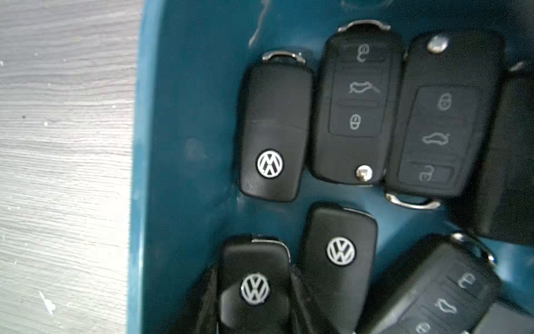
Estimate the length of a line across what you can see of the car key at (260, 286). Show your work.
Physical span ~ 3.1 cm
Edge pixels: (217, 286), (291, 286)
Span in the image = 291 - 217 = 74 px
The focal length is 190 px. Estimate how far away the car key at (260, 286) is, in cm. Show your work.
Depth = focal length * physical span / span in the image = 190 * 3.1 / 74 = 8.0 cm
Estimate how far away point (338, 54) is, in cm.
7.4
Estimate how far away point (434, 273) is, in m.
0.079
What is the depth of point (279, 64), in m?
0.078
